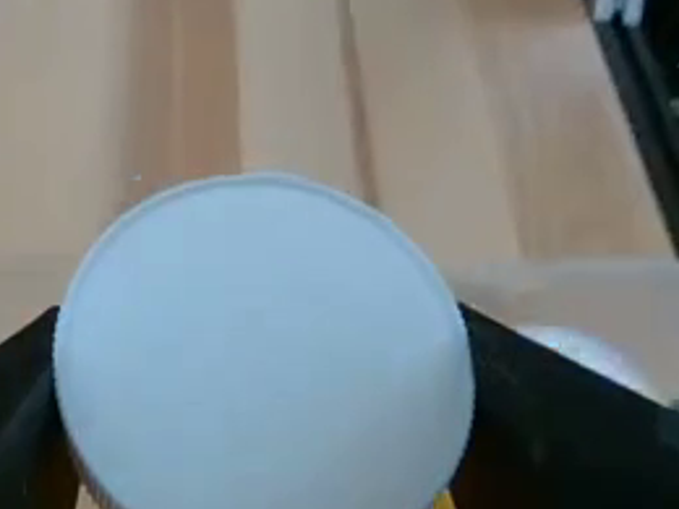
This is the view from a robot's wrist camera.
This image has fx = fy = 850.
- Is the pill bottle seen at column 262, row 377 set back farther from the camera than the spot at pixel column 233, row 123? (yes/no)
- no
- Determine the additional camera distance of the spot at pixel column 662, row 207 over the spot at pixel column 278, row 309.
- ~215 millimetres
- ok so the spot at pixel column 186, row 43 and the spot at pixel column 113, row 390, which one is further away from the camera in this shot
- the spot at pixel column 186, row 43
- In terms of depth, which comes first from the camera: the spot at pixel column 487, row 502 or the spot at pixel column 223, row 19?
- the spot at pixel column 487, row 502
